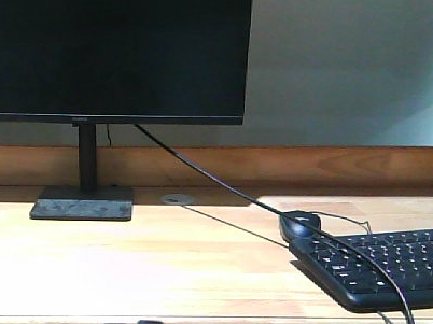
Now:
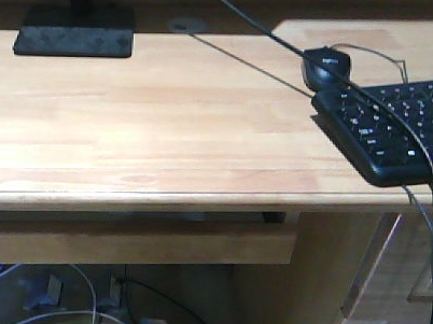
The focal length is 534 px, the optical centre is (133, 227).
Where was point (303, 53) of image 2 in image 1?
[280, 212]
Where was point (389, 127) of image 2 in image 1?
[358, 264]
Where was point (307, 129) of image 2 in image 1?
[287, 271]
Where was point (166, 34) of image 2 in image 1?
[160, 205]
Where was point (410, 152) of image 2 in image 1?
[380, 283]
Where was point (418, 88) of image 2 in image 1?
[381, 238]
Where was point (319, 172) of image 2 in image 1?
[301, 302]
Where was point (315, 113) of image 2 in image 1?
[293, 259]
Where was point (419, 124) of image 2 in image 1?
[385, 262]
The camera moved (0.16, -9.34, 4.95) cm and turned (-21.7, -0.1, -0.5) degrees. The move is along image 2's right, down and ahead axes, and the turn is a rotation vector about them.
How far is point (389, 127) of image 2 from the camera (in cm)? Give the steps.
Same point in image 1: (358, 264)
Lens distortion: small
Without the rotation = (358, 264) rotated by (21.7, 0.1, 0.5) degrees = (370, 58)
Parallax in y = 58 - 127 = -69 px
Pixels from centre = 58 - 227 = -169 px
Depth = (focal length * move down - pixels from centre * move ahead) / parallax = (534 * (-9.34) - (-169) * 4.95) / (-69) = (-4987.56 - (-836.55)) / (-69) = -4151.01 / (-69) = 60.2 cm
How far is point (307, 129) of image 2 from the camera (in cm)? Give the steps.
Same point in image 1: (287, 271)
Lens distortion: small
Without the rotation = (287, 271) rotated by (21.7, 0.1, 0.5) degrees = (295, 65)
Parallax in y = 65 - 129 = -64 px
Pixels from centre = 65 - 227 = -162 px
Depth = (focal length * move down - pixels from centre * move ahead) / parallax = (534 * (-9.34) - (-162) * 4.95) / (-64) = (-4987.56 - (-801.9)) / (-64) = -4185.66 / (-64) = 65.4 cm
